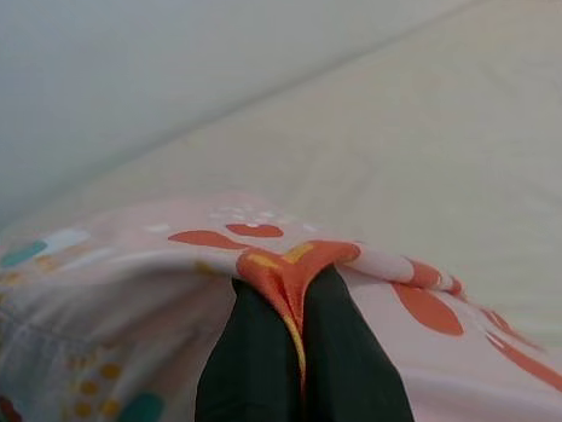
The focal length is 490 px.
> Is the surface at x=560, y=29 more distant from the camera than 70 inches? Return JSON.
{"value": false}
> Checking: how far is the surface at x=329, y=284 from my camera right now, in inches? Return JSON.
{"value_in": 3.5}
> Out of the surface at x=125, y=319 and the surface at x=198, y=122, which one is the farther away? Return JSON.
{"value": "surface at x=198, y=122"}
